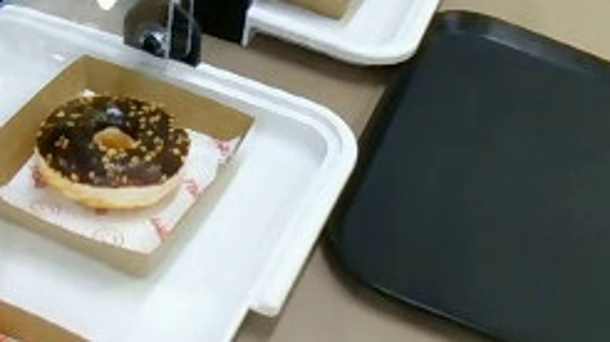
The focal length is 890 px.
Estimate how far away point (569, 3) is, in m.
0.798
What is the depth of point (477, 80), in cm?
68.3
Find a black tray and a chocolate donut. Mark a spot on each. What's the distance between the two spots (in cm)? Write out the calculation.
Black tray: at (531, 194), depth ≈ 59.9 cm
Chocolate donut: at (112, 152), depth ≈ 53.3 cm
Offset in the image plane ≈ 28.4 cm
Depth offset = 59.9 − 53.3 = 6.6 cm
Straight-line distance = √(offset in the image plane² + depth offset²) = √(28.4² + 6.6²) = 29.2 cm
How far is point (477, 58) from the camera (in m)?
0.708
